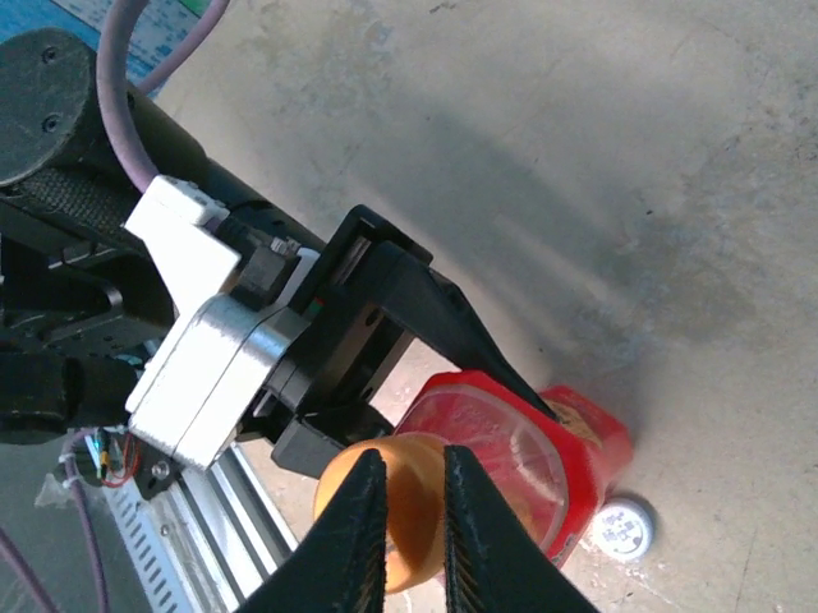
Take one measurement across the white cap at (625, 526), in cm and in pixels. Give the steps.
Physical size ≈ 3.1 cm
Edges: (605, 553), (641, 507)
Size in the image = sqrt((641 - 605)^2 + (553 - 507)^2) = 58 px
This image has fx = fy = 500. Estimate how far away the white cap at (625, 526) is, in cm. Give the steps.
Depth = focal length * physical size / size in the image = 500 * 3.1 / 58 = 26.7 cm
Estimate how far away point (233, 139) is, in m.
0.478
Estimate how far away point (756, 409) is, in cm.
25.6
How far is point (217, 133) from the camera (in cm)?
49.1
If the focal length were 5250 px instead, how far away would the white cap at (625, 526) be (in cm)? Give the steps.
Depth = focal length * physical size / size in the image = 5250 * 3.1 / 58 = 280.6 cm
